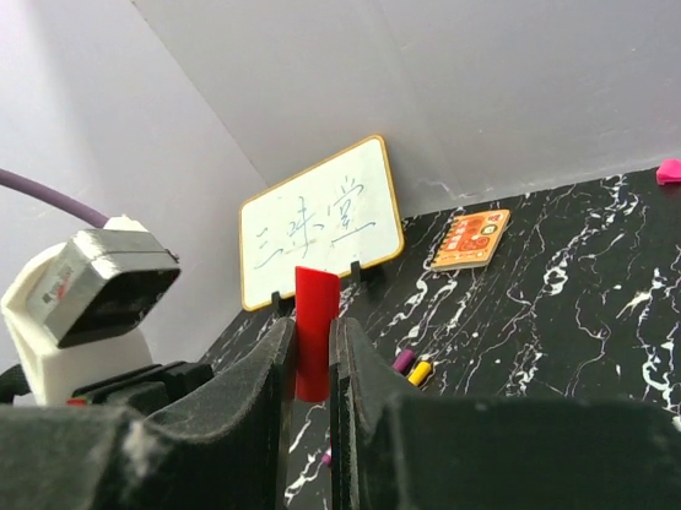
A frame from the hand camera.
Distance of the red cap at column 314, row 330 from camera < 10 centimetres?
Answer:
No
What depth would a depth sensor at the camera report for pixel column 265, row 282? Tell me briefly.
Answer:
In camera coordinates, pixel column 265, row 282 has a depth of 77.7 centimetres.
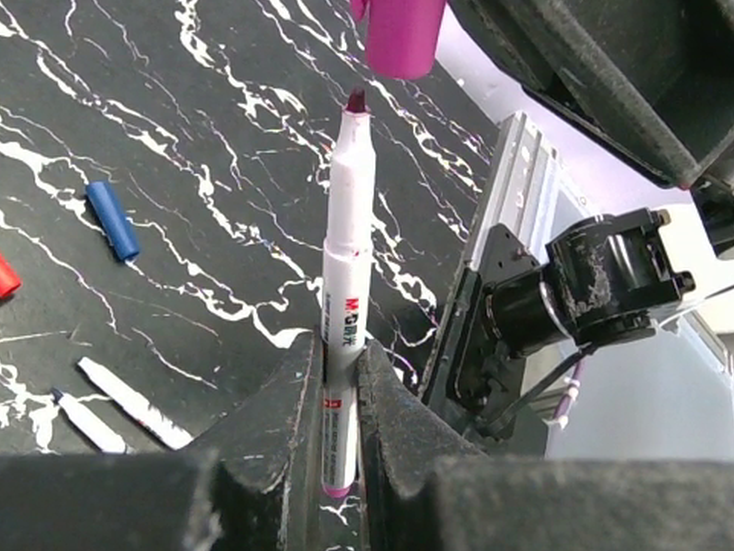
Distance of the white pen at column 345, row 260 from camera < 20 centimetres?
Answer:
Yes
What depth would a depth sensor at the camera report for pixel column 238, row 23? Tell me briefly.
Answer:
In camera coordinates, pixel column 238, row 23 has a depth of 43.1 centimetres.
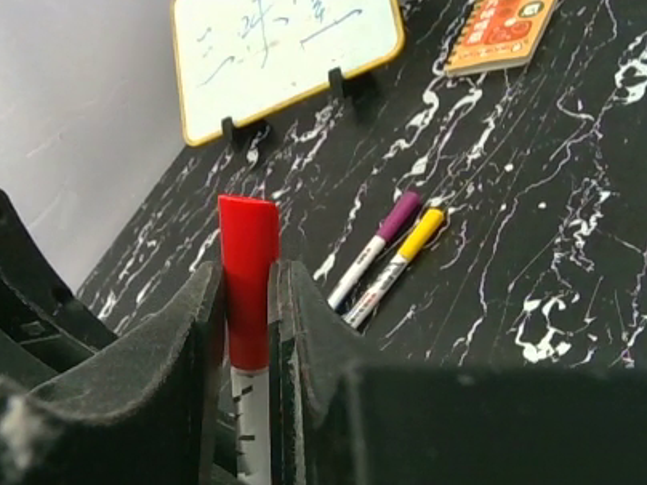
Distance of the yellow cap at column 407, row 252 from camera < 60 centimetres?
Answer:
Yes
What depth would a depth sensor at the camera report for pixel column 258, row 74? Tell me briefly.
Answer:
In camera coordinates, pixel column 258, row 74 has a depth of 68.3 centimetres.
